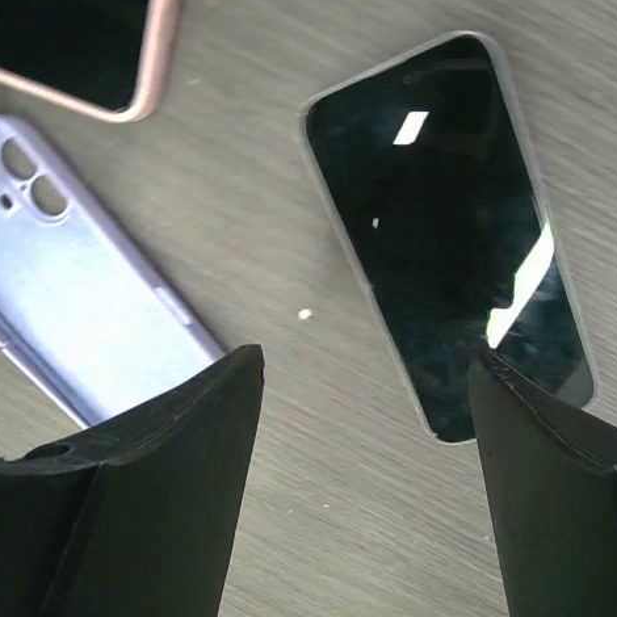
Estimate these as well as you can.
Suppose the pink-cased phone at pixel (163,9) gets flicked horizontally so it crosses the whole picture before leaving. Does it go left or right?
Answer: Right.
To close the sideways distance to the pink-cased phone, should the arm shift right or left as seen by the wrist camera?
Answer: Left.
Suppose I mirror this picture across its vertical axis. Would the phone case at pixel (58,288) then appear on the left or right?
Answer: Right.
